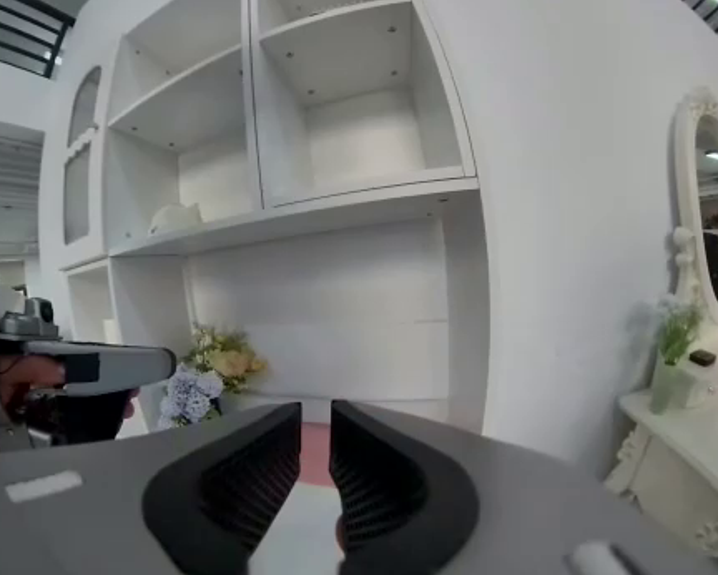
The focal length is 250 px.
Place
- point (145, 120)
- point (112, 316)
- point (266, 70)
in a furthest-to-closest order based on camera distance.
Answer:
point (112, 316) → point (145, 120) → point (266, 70)

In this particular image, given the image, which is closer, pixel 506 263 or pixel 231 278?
pixel 506 263

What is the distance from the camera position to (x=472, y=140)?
29.0 centimetres

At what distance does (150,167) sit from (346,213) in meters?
0.58

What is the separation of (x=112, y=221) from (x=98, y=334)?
1.308 feet

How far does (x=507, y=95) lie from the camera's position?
0.48m

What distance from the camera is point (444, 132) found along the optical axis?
0.34m

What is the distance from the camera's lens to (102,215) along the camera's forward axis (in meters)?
0.37

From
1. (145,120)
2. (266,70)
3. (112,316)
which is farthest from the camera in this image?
(112,316)

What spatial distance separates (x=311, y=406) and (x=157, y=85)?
3.419 ft

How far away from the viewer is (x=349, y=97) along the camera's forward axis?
524 mm

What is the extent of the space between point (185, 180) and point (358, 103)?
1.748ft

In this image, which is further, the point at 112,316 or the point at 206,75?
the point at 112,316

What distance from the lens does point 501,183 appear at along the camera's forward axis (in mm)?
511

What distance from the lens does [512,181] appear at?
0.51 meters

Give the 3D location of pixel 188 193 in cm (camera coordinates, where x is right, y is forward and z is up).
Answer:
(-48.9, 60.3, 27.8)

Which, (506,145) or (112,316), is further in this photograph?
(112,316)

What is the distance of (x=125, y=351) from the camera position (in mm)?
119

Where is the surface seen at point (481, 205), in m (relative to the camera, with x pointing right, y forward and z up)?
(0.159, 0.306, 0.104)

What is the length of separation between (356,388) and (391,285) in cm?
27.4

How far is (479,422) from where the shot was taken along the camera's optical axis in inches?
14.02

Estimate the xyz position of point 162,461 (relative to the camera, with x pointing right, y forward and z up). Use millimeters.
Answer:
(-51, 47, -48)

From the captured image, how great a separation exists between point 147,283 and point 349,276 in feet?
1.67
